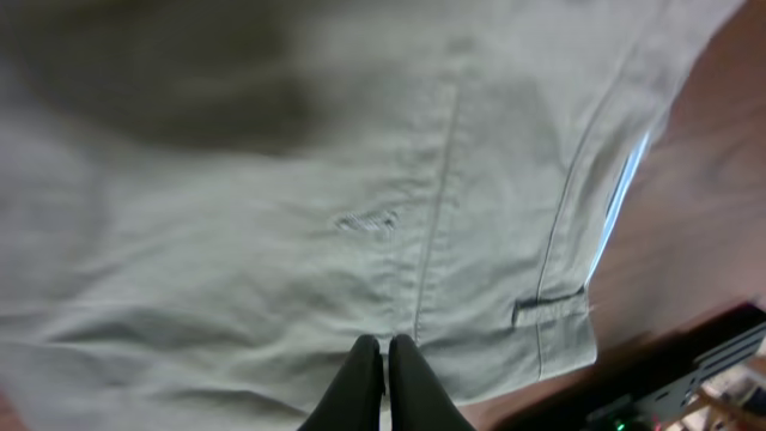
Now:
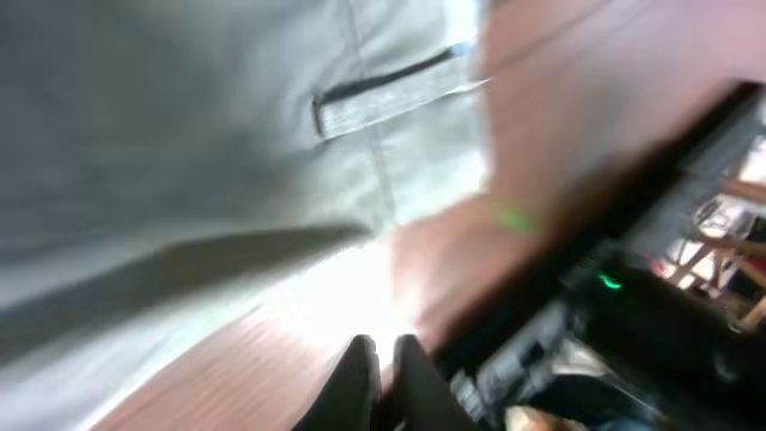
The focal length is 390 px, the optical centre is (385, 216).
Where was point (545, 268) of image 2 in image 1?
[578, 403]
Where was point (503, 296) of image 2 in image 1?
[543, 415]
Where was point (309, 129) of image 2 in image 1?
[508, 321]
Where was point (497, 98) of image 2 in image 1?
[591, 293]
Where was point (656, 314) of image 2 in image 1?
out of view
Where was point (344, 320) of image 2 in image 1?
hidden
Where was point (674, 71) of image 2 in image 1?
[713, 291]
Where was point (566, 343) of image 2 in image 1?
out of view
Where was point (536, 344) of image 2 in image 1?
out of view
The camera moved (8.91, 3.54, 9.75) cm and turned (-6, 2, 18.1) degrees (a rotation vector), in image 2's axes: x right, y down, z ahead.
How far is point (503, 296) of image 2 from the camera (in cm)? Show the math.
Match in image 1: (543, 415)
Lens distortion: small
Corrected for the turn = (543, 415) rotated by (6, -2, -18.1) degrees = (566, 311)
Parallax in x = 566 − 503 = 63 px
Pixels from centre = 566 − 385 = 181 px
Depth = (focal length × move right − pixels from centre × move ahead) ÷ parallax = (390 × 8.91 − 181 × 9.75) ÷ 63 = (3474.9 − 1764.75) ÷ 63 = 1710.15 ÷ 63 = 27.1 cm
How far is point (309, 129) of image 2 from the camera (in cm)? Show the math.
Match in image 1: (508, 321)
Lens distortion: small
Corrected for the turn = (508, 321) rotated by (6, -2, -18.1) degrees = (511, 238)
Parallax in x = 511 − 309 = 202 px
Pixels from centre = 511 − 385 = 126 px
Depth = (focal length × move right − pixels from centre × move ahead) ÷ parallax = (390 × 8.91 − 126 × 9.75) ÷ 202 = (3474.9 − 1228.5) ÷ 202 = 2246.4 ÷ 202 = 11.1 cm
